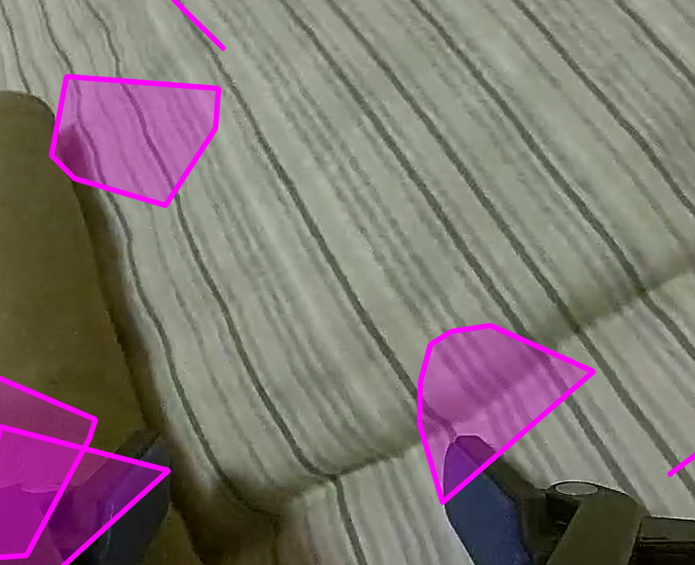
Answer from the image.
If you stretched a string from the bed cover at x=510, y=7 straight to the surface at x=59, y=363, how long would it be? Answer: approximately 14.5 centimeters
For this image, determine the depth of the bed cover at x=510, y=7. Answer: approximately 20.0 centimeters
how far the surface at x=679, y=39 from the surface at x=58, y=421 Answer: approximately 17.1 centimeters
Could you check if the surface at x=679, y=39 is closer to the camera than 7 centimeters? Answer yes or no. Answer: no
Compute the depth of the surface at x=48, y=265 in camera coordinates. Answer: approximately 17.1 centimeters
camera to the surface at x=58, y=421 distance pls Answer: approximately 15.4 centimeters
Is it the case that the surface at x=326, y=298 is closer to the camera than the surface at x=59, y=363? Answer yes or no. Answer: no
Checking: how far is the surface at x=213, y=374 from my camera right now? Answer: approximately 19.5 centimeters
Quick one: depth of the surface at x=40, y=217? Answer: approximately 17.7 centimeters
